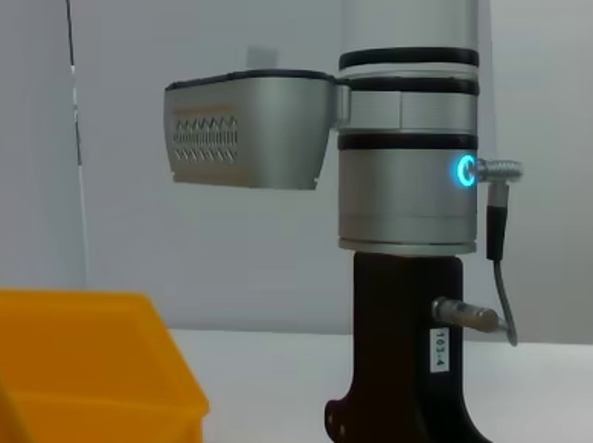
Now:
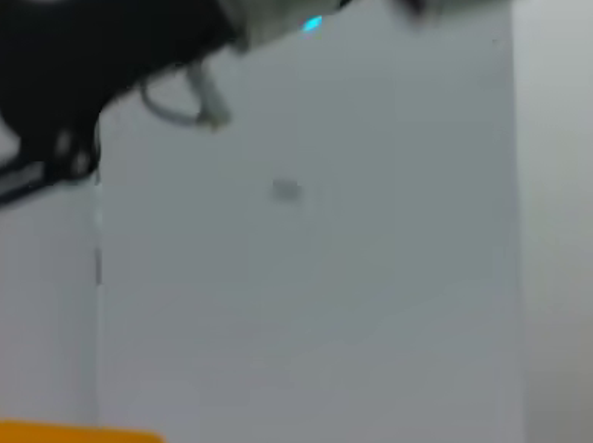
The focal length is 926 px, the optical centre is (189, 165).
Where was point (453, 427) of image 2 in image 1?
hidden
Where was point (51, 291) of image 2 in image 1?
[32, 165]
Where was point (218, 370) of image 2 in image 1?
[201, 233]
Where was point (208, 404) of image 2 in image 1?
[192, 265]
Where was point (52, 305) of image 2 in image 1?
[34, 178]
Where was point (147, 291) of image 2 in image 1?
[127, 160]
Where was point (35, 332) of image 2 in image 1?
[19, 205]
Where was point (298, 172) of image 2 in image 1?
[272, 34]
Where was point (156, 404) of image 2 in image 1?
[142, 268]
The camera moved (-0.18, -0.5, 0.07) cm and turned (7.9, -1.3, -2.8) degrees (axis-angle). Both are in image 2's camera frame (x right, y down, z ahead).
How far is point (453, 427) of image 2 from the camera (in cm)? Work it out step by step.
Match in image 1: hidden, so can't triangulate
Estimated depth ~ 79.8 cm
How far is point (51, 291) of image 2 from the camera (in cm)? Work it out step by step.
Match in image 1: (32, 165)
Lens distortion: small
Without the rotation = (32, 165) rotated by (-7.9, 1.3, 2.8) degrees = (49, 286)
Disparity in y = 286 - 291 = -5 px, too small to triangulate
Estimated depth ~ 83.5 cm
